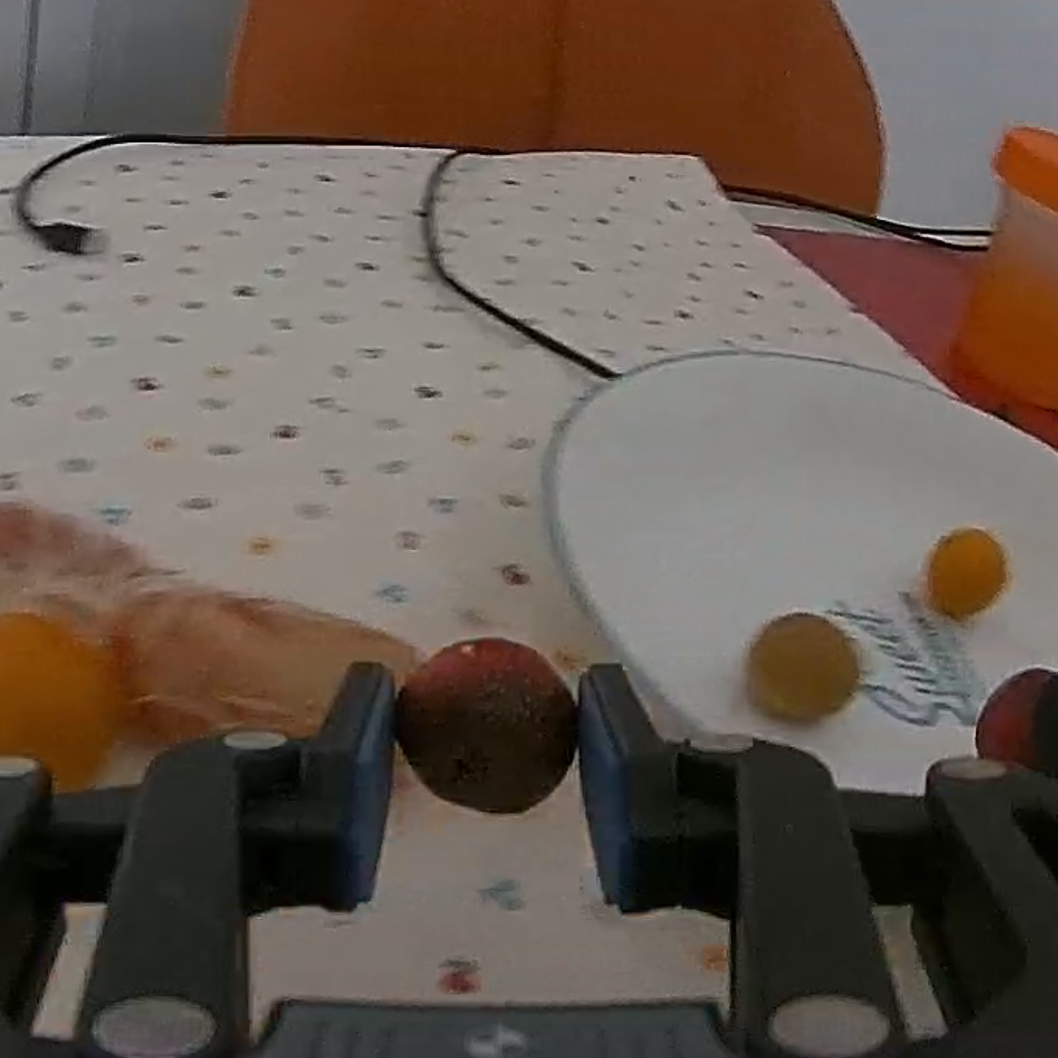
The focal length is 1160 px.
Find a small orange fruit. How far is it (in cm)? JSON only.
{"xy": [964, 573], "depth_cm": 30.3}
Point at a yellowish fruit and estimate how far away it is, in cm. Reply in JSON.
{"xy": [801, 666], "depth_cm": 25.3}
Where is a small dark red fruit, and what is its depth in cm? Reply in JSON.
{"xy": [485, 742], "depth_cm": 13.9}
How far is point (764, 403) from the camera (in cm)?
34.3
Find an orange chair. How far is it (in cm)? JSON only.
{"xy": [550, 3], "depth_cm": 75.7}
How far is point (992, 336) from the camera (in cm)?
48.6
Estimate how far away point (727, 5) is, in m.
0.780
